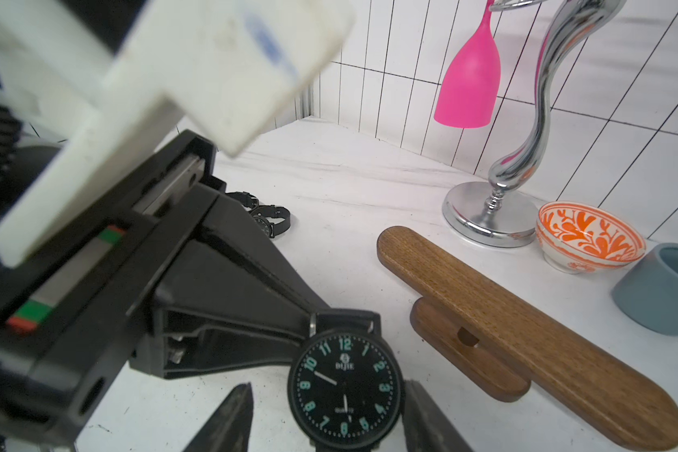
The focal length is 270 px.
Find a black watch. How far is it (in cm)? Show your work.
Pixel: (344, 384)
Opposite edges: (288, 398), (403, 398)
Apparent span = 403 - 288 = 115 px
Physical span ≈ 3.6 cm
Depth = focal length * physical span / apparent span = 270 * 3.6 / 115 = 8.5 cm
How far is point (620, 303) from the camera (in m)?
0.339
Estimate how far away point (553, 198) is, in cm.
52.4
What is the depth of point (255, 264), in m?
0.099
